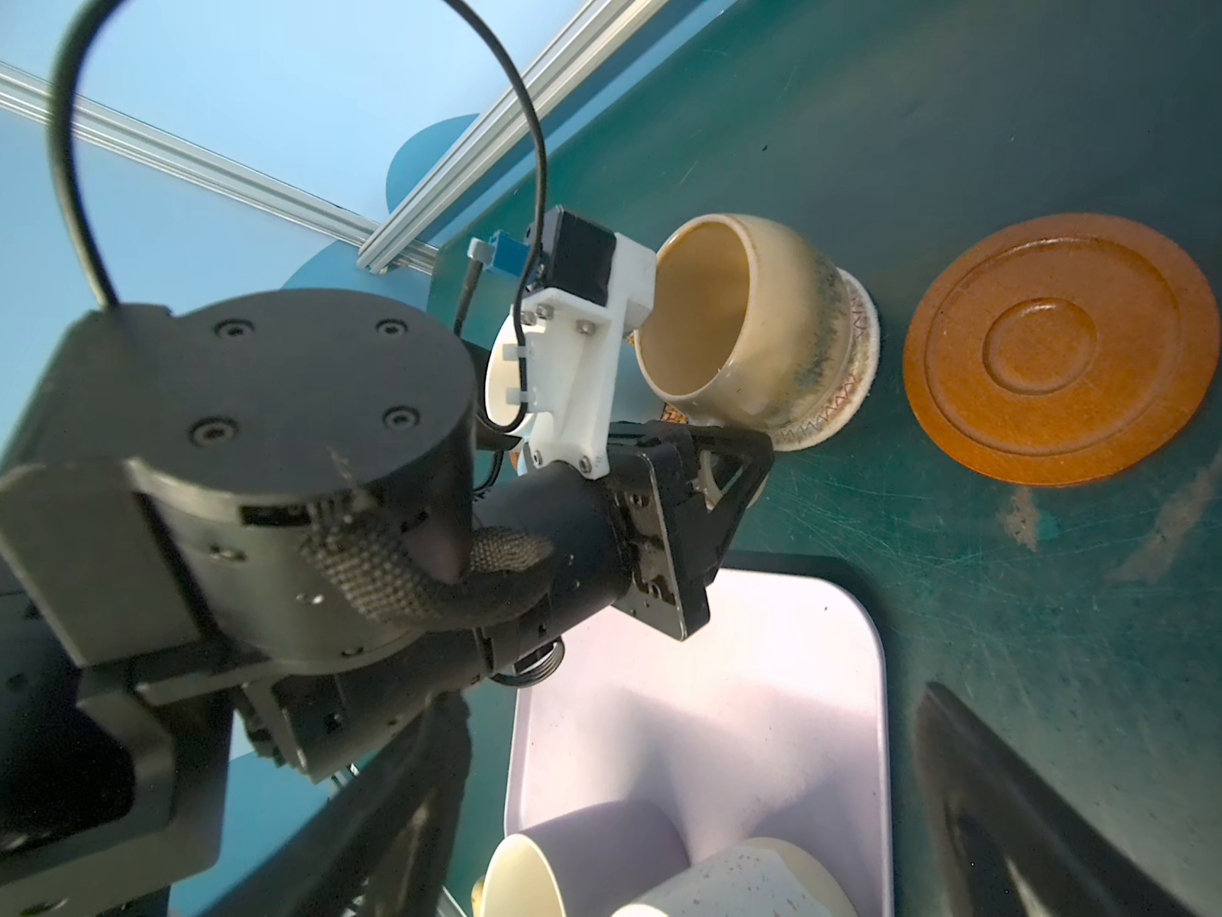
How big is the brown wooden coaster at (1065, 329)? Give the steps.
True size: about 10.9 cm
Opposite edges: (1061, 215), (1061, 484)
Size in pixels = 484 - 215 = 269 px
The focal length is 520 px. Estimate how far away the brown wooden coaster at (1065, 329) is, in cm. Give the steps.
Depth = focal length * true size / size in pixels = 520 * 10.9 / 269 = 21.1 cm
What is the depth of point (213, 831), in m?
0.123
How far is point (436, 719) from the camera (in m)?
0.081
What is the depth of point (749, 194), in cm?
36.7
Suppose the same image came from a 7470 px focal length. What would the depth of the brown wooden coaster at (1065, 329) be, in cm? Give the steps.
Depth = focal length * true size / size in pixels = 7470 * 10.9 / 269 = 302.7 cm
